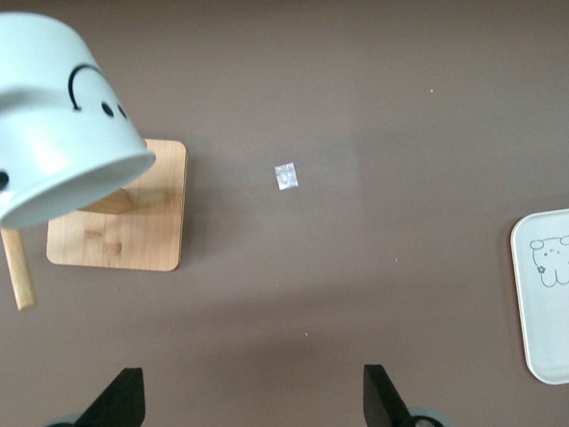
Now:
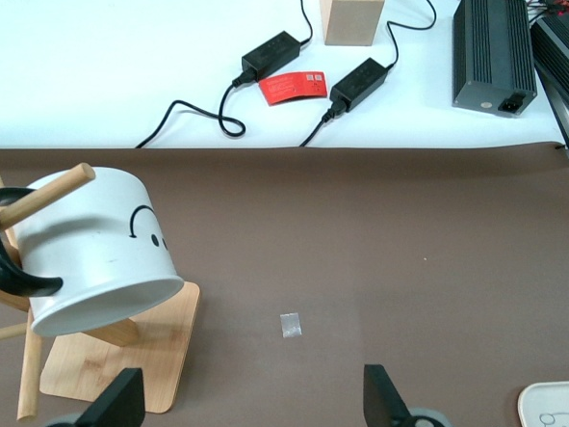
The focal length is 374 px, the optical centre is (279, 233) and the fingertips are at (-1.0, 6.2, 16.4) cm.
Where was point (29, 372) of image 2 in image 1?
[15, 265]
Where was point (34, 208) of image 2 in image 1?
out of view
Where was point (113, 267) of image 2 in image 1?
[62, 151]
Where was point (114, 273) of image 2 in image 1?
[66, 158]
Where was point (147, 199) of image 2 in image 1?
[86, 53]
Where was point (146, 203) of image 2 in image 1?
[86, 60]
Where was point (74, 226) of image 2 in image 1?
out of view
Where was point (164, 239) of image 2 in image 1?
[120, 106]
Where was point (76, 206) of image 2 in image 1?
out of view
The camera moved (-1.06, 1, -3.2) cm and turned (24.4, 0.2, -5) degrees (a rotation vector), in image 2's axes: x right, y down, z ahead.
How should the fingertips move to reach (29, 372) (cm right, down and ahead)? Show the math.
Same point in image 1: (15, 265)
Lens distortion: small
Corrected for the turn = (15, 265) rotated by (-24.4, -0.2, 5) degrees = (-30, 414)
Disparity in x = -30 − 29 = -59 px
Pixels from centre = -30 − 279 = -309 px
Depth = (focal length × move right − pixels from centre × move ahead) ÷ disparity = (374 × (-1.06) − (-309) × (-3.2)) ÷ (-59) = (-396.44 − 988.8) ÷ (-59) = -1385.24 ÷ (-59) = 23.5 cm
Right of the camera ≈ -16.0 cm
Down from the camera ≈ 8.8 cm
From the fingertips = (right, down, depth) − fingertips = (-16.0, 8.8, 23.5) − (-1.0, 6.2, 16.4) = (-15.0, 2.6, 7.1) cm
Between the fingers? no
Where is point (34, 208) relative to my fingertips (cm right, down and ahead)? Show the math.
Same point in image 1: out of view, so can't triangulate
Depth ≈ 19.3 cm
Right of the camera ≈ -12.8 cm
Down from the camera ≈ -1.3 cm
From the fingertips = (right, down, depth) − fingertips = (-12.8, -1.3, 19.3) − (-1.0, 6.2, 16.4) = (-11.8, -7.5, 2.9) cm
Between the fingers? no
